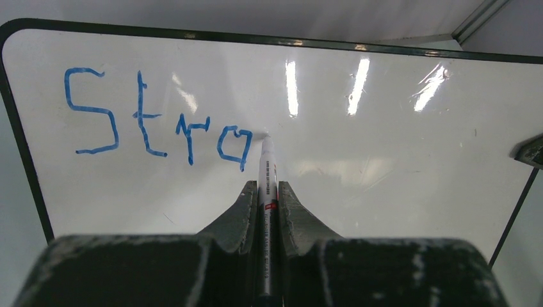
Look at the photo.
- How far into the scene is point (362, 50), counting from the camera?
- The depth of point (362, 50) is 19.3 cm.
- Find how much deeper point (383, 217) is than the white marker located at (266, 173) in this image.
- Depth-wise, point (383, 217) exceeds the white marker located at (266, 173) by 10.1 cm.
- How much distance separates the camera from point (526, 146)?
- Point (526, 146) is at a depth of 24.3 cm.
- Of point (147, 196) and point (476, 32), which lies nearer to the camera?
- When point (147, 196) and point (476, 32) are compared by distance to the camera, the closer is point (147, 196).
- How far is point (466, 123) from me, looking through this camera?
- Looking through the camera, point (466, 123) is about 22.8 cm away.
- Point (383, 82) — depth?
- The camera is separated from point (383, 82) by 20.3 cm.
